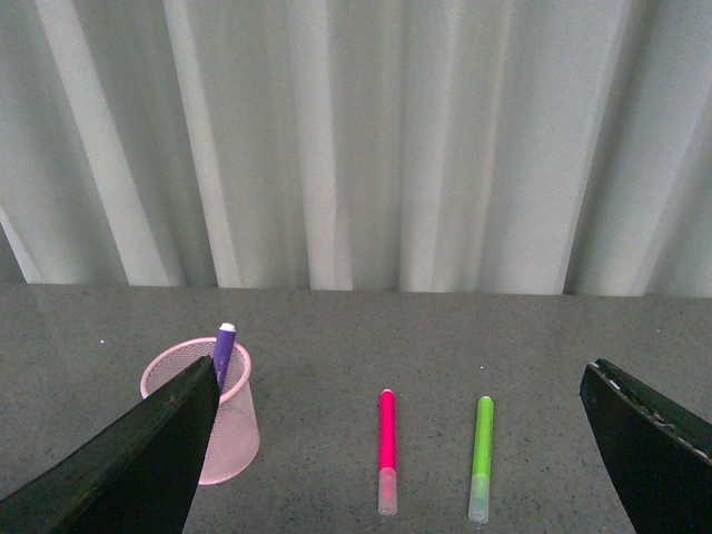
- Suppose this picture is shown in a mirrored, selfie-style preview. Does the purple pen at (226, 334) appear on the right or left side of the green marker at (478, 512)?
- Right
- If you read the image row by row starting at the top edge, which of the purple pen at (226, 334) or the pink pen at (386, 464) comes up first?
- The purple pen
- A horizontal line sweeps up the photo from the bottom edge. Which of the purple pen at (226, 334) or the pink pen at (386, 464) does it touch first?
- The pink pen
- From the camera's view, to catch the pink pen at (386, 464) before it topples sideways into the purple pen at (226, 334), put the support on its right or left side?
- Left
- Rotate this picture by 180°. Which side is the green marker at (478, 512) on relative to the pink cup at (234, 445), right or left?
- Left
